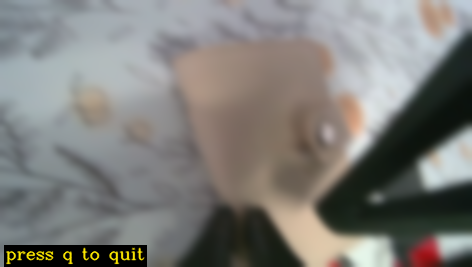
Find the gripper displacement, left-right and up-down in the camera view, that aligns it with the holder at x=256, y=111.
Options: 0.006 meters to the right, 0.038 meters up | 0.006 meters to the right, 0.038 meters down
0.006 meters to the right, 0.038 meters up
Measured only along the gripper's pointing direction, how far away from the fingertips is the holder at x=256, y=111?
0.020 meters
